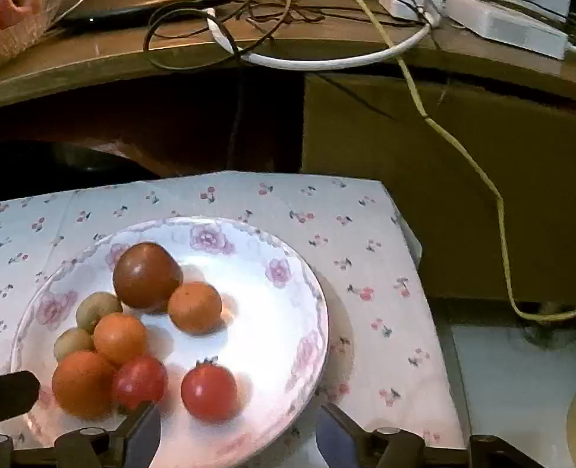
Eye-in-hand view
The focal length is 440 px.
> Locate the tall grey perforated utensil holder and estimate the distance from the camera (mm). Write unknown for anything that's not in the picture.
unknown
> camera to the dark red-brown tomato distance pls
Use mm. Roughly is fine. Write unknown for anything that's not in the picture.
approximately 242 millimeters
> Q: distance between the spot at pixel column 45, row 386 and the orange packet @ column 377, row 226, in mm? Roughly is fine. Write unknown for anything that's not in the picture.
unknown
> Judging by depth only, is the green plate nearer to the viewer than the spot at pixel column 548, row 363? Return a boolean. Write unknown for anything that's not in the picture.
unknown
